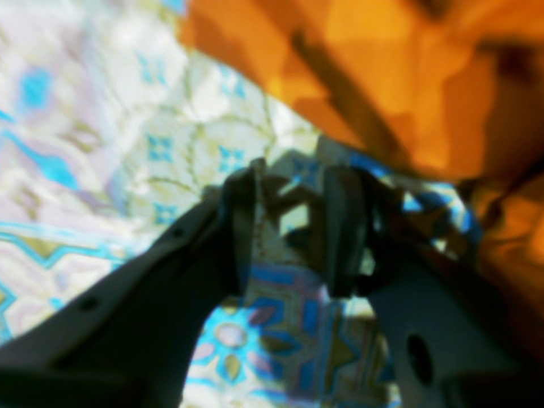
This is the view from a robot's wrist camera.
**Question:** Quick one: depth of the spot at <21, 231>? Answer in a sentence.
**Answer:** Seen from the camera, the spot at <21, 231> lies at a depth of 159mm.

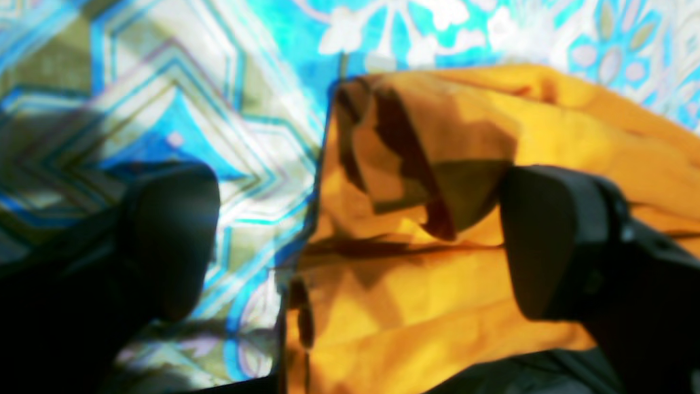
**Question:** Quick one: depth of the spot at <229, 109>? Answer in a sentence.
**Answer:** Seen from the camera, the spot at <229, 109> lies at a depth of 105mm.

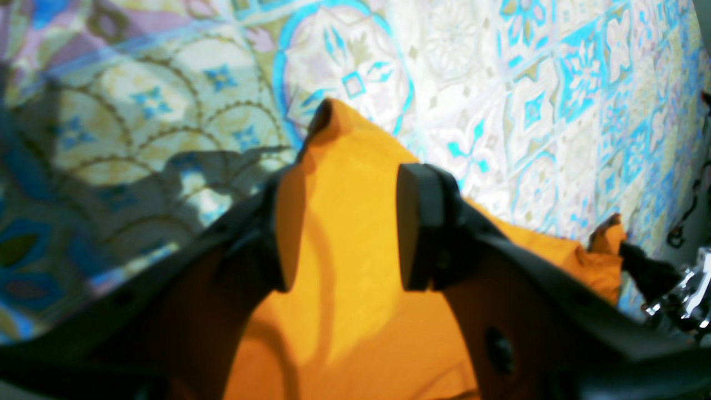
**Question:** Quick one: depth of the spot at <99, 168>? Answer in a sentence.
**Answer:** Seen from the camera, the spot at <99, 168> lies at a depth of 119mm.

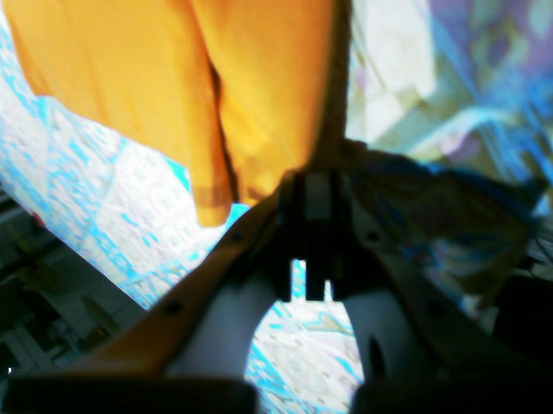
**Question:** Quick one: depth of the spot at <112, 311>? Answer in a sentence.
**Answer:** Seen from the camera, the spot at <112, 311> lies at a depth of 1940mm.

